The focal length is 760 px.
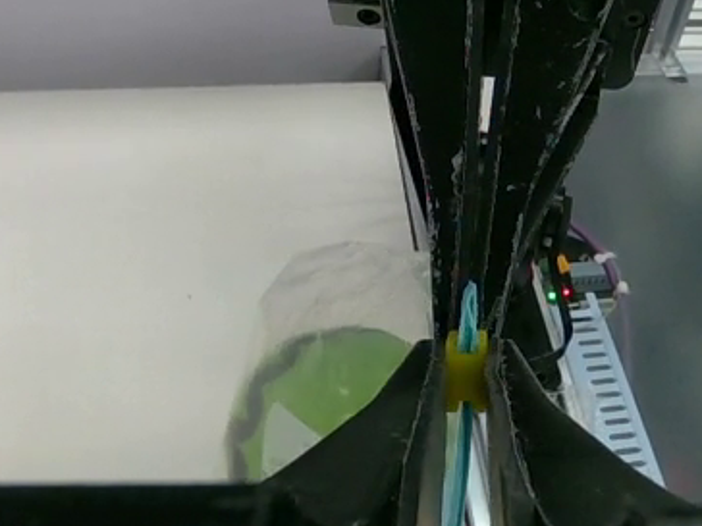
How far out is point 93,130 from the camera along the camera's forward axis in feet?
2.245

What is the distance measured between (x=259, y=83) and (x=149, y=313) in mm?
305

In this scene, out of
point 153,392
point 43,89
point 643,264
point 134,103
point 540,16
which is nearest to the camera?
point 540,16

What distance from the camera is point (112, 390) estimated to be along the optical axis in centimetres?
51.5

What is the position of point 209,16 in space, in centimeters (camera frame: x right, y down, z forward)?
(-12.7, -22.6, 71.1)

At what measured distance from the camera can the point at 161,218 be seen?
615 millimetres

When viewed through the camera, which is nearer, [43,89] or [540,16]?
[540,16]

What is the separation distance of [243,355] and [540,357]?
8.09 inches

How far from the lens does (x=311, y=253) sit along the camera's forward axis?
59.1 cm

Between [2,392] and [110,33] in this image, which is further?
[110,33]

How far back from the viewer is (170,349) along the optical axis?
1.756 ft

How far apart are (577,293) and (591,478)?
1.663 ft

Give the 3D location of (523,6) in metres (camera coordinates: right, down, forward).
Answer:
(0.030, -0.044, 0.127)

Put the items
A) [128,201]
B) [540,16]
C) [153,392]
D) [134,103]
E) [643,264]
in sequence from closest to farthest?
[540,16] < [153,392] < [643,264] < [128,201] < [134,103]

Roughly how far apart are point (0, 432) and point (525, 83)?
0.461 meters

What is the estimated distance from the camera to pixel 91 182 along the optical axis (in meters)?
0.643

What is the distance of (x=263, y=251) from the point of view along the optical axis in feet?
1.948

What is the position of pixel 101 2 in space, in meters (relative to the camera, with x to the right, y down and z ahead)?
(-0.216, -0.228, 0.694)

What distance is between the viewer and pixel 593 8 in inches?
4.91

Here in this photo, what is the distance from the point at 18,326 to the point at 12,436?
3.36 inches

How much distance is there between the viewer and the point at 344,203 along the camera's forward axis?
62.8 cm

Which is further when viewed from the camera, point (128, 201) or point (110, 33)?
point (110, 33)

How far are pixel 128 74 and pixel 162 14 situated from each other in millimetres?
73
